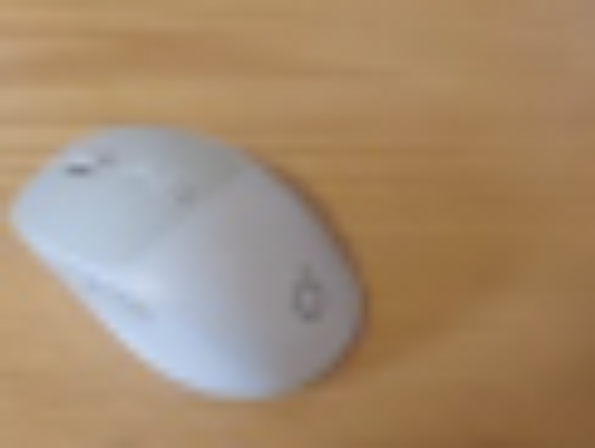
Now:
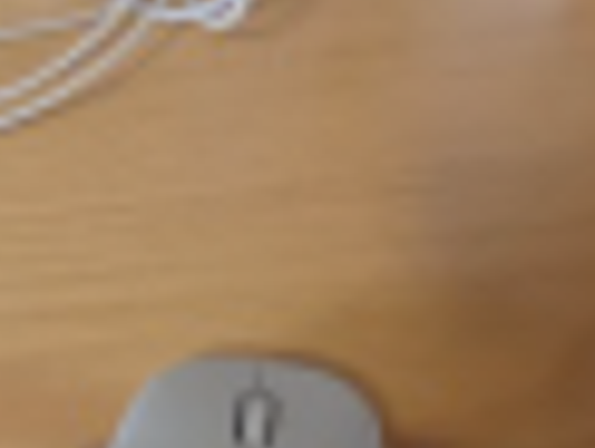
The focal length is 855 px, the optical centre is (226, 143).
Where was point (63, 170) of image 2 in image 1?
out of view
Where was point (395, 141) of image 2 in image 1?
out of view
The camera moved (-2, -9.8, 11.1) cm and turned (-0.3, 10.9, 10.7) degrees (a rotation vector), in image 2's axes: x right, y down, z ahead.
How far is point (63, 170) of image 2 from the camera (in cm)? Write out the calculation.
In image 1: out of view, so can't triangulate
Depth: about 27.0 cm
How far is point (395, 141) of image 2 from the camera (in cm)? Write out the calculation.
In image 1: out of view, so can't triangulate
Depth: about 27.7 cm
